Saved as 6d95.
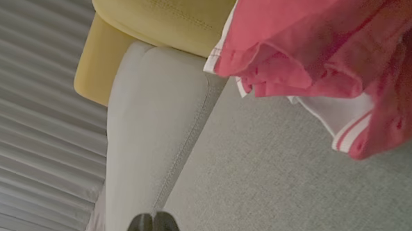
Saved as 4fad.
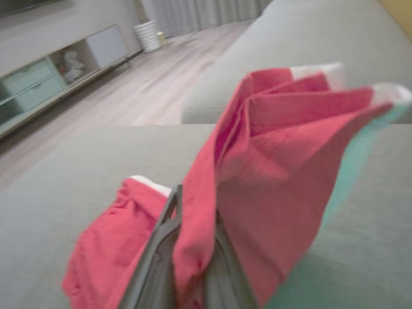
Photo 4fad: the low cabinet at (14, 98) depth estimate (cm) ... 168.3
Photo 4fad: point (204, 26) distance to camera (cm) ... 363.9
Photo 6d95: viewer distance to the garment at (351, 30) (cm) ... 15.3
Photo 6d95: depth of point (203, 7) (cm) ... 55.2
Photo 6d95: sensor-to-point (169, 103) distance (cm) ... 77.4
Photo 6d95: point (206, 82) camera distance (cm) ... 67.9
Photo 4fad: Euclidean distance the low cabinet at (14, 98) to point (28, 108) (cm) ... 12.5
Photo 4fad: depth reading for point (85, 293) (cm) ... 16.0
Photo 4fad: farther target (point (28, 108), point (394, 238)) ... point (28, 108)
